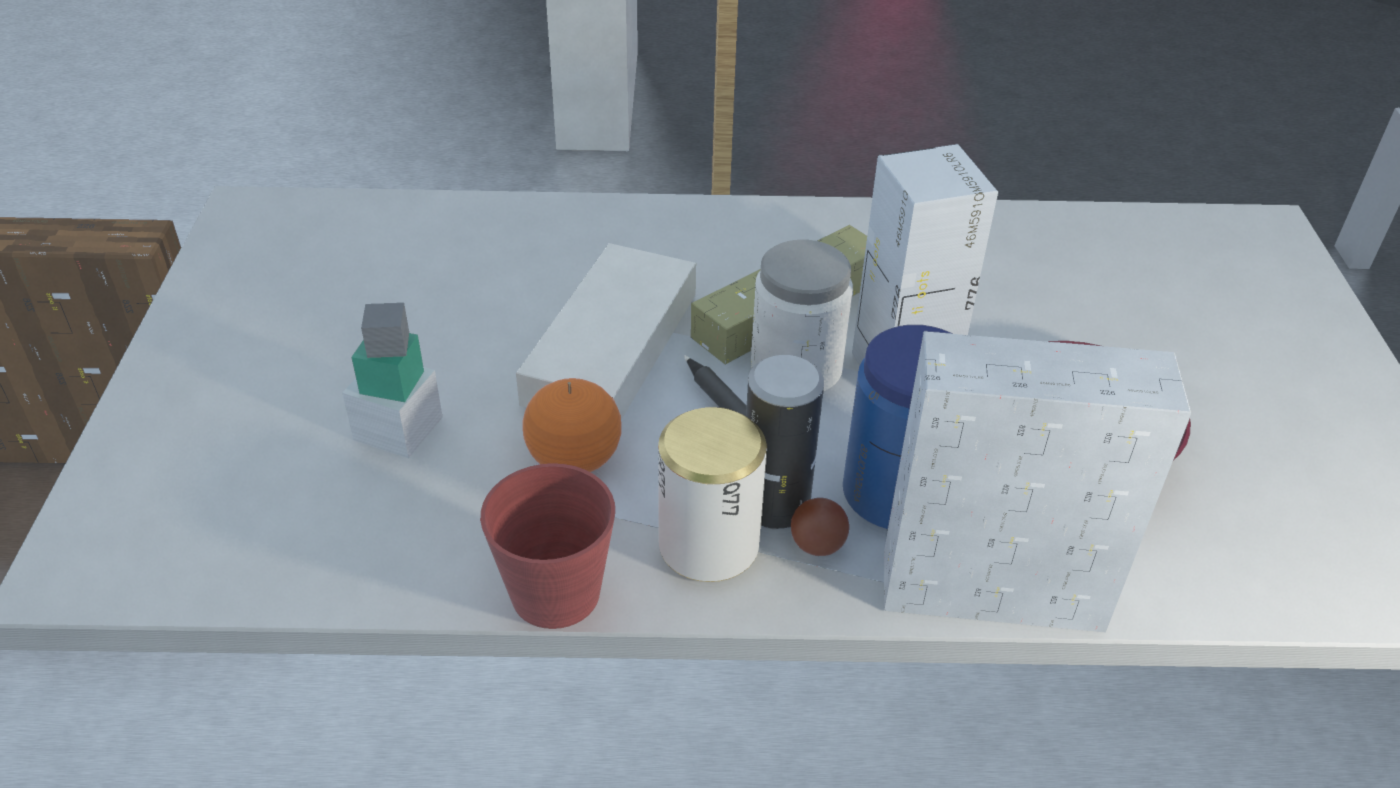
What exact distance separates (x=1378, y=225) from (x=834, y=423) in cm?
202.3

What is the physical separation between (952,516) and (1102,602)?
0.13 metres

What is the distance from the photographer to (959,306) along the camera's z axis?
38.86 inches

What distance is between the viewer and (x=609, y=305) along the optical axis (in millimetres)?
1071

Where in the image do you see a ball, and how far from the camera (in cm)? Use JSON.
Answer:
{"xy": [820, 526], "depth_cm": 88.6}

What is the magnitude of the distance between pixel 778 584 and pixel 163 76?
281.5 cm

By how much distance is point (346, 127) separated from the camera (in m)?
2.97

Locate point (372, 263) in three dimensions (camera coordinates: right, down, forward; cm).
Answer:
(-31.0, -12.3, 117.3)

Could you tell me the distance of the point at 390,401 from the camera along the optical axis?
95.5 centimetres

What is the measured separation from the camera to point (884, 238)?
97.0 cm

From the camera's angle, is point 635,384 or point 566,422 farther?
point 635,384

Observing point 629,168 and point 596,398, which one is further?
point 629,168

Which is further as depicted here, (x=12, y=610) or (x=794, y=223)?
(x=794, y=223)

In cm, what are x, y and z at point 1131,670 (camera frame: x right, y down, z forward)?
(64.5, 41.3, 185.4)

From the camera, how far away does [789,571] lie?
0.90 meters

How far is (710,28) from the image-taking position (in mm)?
3397

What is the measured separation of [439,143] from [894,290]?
7.097 feet

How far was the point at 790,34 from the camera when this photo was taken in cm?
337.9
